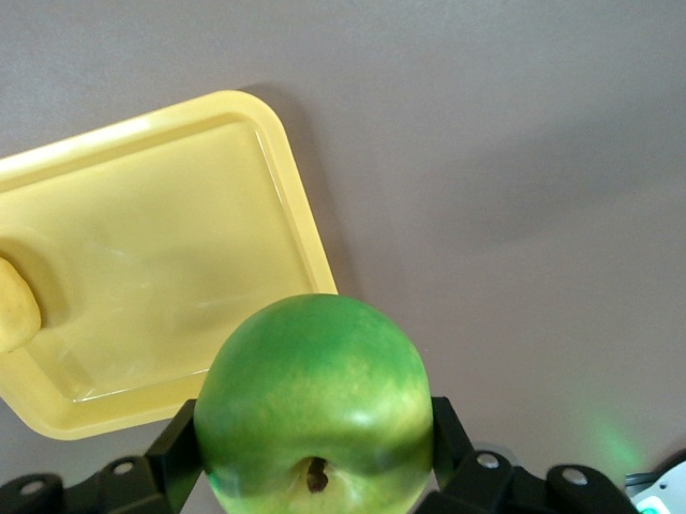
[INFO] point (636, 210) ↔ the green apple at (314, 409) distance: 14.2 inches
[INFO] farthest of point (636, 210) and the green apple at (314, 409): Point (636, 210)
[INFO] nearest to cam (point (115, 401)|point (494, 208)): Point (494, 208)
